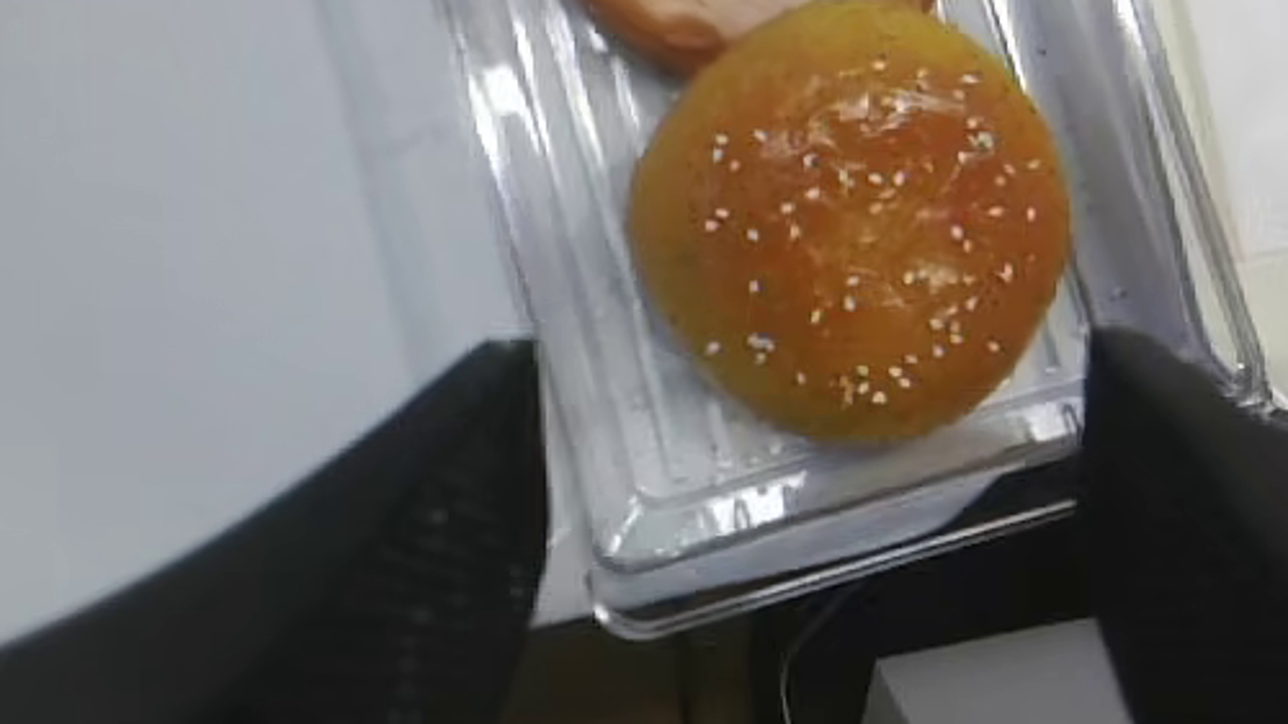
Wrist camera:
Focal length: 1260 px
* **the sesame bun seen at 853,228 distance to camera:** 23cm
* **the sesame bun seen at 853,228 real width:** 8cm
